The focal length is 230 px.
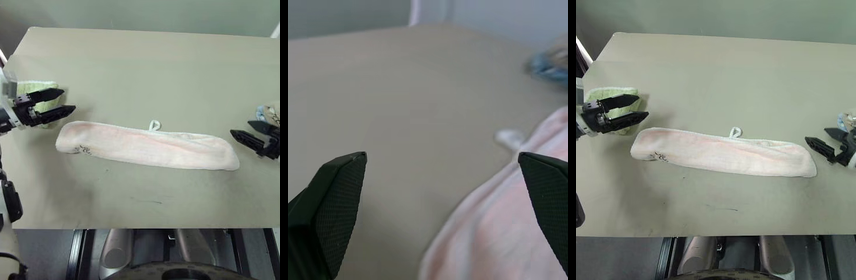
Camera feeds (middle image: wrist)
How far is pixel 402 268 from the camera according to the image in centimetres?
16.8

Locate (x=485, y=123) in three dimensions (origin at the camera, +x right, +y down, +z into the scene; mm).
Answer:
(81, -22, 327)

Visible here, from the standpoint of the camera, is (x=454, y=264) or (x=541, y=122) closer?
(x=454, y=264)

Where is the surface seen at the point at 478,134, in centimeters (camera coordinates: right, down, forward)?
(6.6, -0.7, 30.6)

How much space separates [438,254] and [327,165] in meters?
0.14

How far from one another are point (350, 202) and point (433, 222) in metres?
0.13

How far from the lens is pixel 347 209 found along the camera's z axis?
78 mm

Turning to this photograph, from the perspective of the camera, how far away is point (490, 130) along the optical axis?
31.7 centimetres

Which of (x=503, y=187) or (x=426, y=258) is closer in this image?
(x=426, y=258)

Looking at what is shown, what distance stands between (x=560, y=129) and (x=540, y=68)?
8.23 inches

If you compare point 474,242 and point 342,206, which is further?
point 474,242

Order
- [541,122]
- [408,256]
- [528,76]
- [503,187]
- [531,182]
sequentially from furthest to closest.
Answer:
[528,76]
[541,122]
[503,187]
[408,256]
[531,182]

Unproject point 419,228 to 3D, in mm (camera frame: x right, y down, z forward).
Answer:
(-7, 76, 196)

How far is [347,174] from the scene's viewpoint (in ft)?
0.26

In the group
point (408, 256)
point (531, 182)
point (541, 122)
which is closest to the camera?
point (531, 182)

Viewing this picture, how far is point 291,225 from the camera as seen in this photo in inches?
2.20

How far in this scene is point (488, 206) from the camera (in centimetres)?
22.0

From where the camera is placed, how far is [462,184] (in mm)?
240

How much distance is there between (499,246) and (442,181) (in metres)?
0.08

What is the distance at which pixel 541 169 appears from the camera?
0.09 meters

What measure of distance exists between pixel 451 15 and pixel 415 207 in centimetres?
87.5

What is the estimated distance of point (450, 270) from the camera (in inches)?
6.77

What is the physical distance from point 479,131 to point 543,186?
0.23m
